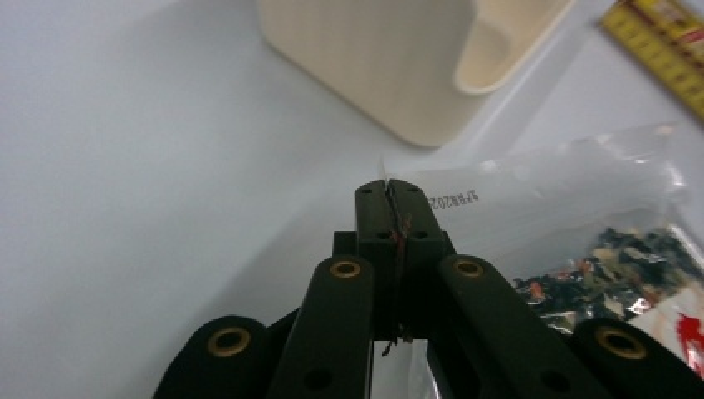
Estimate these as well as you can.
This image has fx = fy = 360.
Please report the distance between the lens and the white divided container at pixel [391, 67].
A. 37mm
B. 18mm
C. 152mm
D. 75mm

C. 152mm

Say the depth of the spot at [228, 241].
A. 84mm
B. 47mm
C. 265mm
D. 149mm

D. 149mm

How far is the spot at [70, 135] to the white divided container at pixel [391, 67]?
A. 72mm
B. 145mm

B. 145mm

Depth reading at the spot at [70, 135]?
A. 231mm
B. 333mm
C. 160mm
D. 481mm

C. 160mm

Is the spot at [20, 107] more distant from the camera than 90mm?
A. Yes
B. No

A. Yes

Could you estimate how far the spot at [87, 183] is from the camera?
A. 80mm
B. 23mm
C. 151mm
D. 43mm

C. 151mm

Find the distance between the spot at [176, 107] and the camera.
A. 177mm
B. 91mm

A. 177mm

